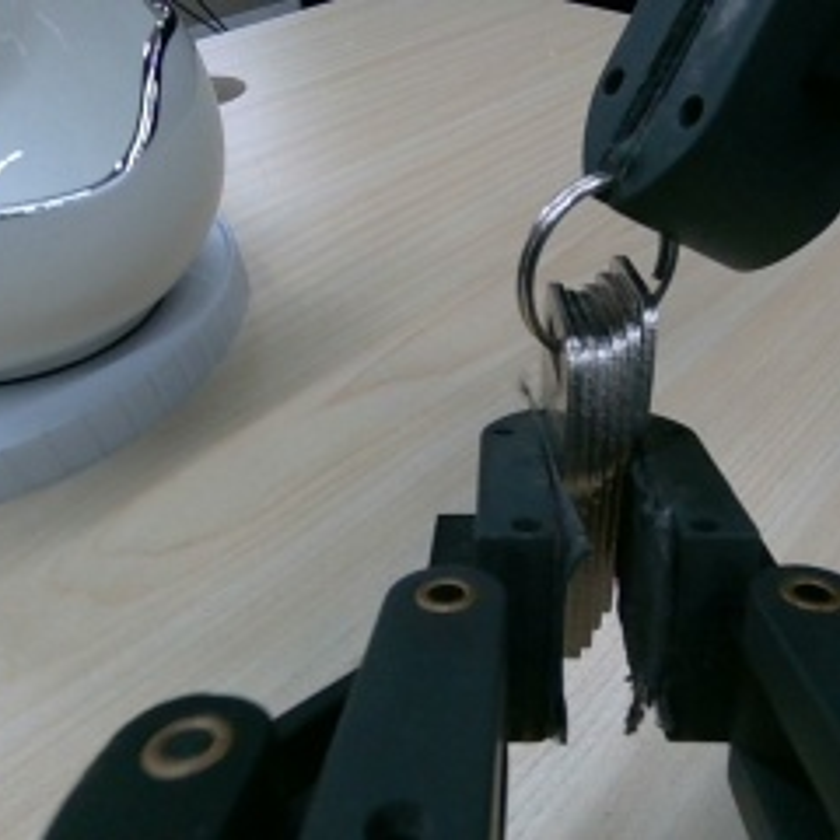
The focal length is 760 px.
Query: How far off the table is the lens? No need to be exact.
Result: 15 centimeters
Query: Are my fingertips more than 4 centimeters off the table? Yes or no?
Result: yes
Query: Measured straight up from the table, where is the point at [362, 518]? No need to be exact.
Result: 0 centimeters
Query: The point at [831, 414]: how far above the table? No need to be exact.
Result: 0 centimeters
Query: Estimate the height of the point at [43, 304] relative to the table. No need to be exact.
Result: 5 centimeters
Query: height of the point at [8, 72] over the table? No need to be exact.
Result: 7 centimeters
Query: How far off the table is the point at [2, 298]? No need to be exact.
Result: 5 centimeters
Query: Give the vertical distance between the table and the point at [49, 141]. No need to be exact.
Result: 5 centimeters
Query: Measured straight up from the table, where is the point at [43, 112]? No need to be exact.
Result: 6 centimeters
